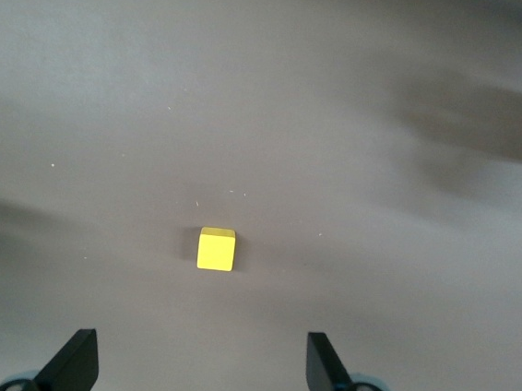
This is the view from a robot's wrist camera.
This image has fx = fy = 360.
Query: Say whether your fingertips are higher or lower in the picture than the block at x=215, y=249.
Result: The fingertips are lower in the picture.
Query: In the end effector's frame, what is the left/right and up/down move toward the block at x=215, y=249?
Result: The gripper should go 0.01m to the left and 0.03m down.
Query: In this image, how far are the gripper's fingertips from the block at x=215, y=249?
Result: It measures 0.34m.
